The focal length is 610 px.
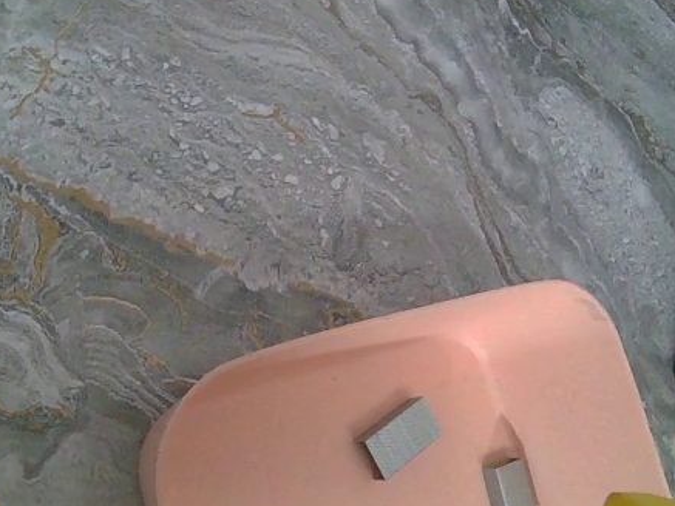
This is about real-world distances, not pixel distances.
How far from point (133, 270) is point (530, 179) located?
0.155 meters

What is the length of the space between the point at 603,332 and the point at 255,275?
0.095 metres

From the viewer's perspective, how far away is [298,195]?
18.2cm

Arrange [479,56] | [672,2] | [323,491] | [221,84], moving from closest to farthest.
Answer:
[323,491], [221,84], [479,56], [672,2]

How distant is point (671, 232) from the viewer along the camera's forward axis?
0.277m

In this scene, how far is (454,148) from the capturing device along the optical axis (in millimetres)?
221

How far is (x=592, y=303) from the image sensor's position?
0.167m

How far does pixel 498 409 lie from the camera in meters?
0.194

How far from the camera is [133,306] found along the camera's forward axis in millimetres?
147

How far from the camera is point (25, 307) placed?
13.4 centimetres

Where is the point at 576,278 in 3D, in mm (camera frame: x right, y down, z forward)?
(90, 10, 236)

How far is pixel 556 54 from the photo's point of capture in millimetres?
268

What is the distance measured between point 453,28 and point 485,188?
0.210 ft

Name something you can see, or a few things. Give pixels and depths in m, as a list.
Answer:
- tray (281,438): 0.155 m

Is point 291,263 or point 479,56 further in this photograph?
point 479,56

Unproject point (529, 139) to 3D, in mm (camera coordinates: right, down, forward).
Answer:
(73, -43, 244)

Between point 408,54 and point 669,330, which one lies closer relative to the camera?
point 408,54

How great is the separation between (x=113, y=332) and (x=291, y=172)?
71 mm
